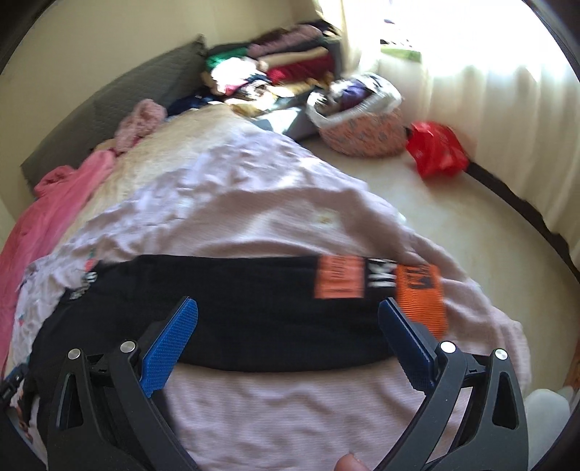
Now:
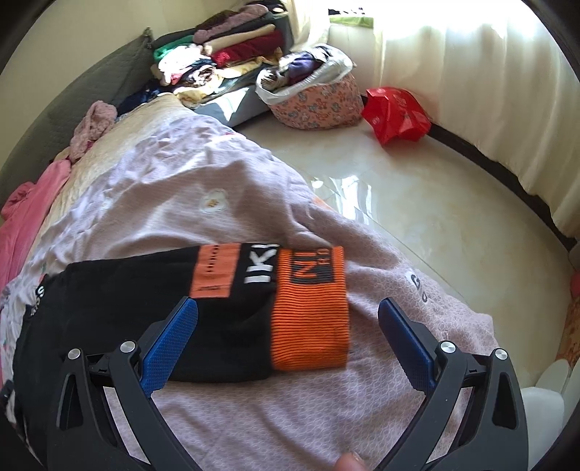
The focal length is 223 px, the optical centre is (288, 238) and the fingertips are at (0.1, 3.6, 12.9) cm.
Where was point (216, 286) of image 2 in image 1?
[345, 288]
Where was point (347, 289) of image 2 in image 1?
[441, 295]
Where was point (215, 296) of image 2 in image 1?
[346, 297]
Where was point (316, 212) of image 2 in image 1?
[416, 238]
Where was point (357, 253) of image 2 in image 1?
[443, 270]
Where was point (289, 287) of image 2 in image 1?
[405, 292]
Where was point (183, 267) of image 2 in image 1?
[305, 272]
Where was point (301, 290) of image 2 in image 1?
[414, 294]
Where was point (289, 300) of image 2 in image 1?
[406, 301]
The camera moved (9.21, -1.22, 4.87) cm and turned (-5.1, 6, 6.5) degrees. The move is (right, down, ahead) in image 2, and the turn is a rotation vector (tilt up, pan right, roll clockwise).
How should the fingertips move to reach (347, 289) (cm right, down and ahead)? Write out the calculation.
Same point in image 1: (441, 295)
Lens distortion: too large to triangulate
Depth ≈ 14.3 cm
Right of the camera ≈ 4.0 cm
Down from the camera ≈ 3.5 cm
Offset = (right, down, depth) - fingertips = (4.0, 3.5, 14.3) - (0.1, 3.6, 12.9) = (3.9, -0.1, 1.4) cm
Between the fingers? maybe
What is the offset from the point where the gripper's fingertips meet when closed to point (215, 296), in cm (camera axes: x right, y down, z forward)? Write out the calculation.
Same point in image 1: (346, 297)
Lens distortion: small
With the camera's turn undone = (346, 297) rotated by (5.1, -6, -6.5) degrees = (326, 270)
Disparity in x = 326 - 215 = 111 px
Pixels from centre = 326 - 288 = 38 px
Depth = (focal length × move right - pixels from centre × move ahead) / disparity = (223 × 9.21 - 38 × 4.87) / 111 = (2053.83 - 185.06) / 111 = 1868.77 / 111 = 16.8 cm
Right of the camera ≈ -5.8 cm
Down from the camera ≈ 4.7 cm
Offset = (right, down, depth) - fingertips = (-5.8, 4.7, 16.8) - (0.1, 3.6, 12.9) = (-5.9, 1.1, 3.9) cm
Between the fingers? no
